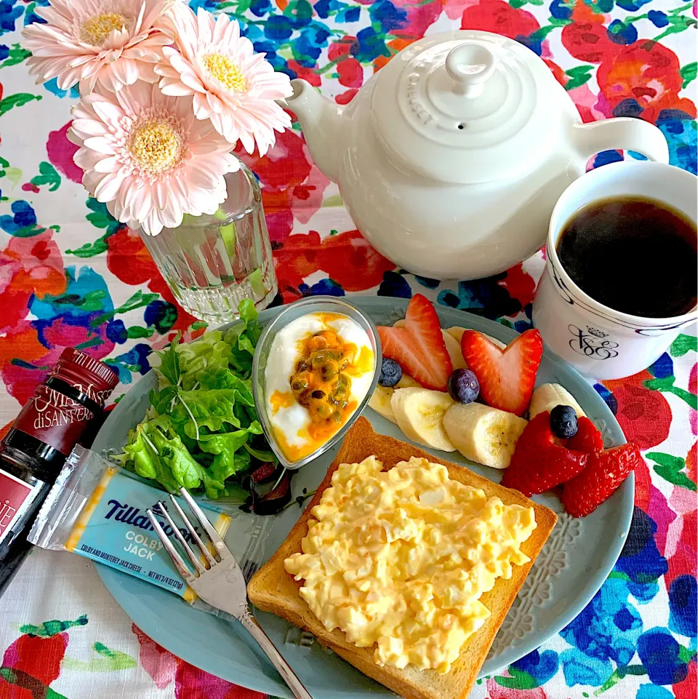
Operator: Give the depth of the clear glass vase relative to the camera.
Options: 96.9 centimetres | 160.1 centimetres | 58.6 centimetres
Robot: 58.6 centimetres
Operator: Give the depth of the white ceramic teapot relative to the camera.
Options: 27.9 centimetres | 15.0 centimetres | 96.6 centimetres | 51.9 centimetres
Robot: 51.9 centimetres
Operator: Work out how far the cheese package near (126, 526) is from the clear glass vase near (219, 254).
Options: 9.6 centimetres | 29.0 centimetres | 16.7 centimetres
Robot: 16.7 centimetres
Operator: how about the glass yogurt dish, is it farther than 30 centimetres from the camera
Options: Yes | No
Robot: Yes
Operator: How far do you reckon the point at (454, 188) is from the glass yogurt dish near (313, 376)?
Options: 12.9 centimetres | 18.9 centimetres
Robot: 12.9 centimetres
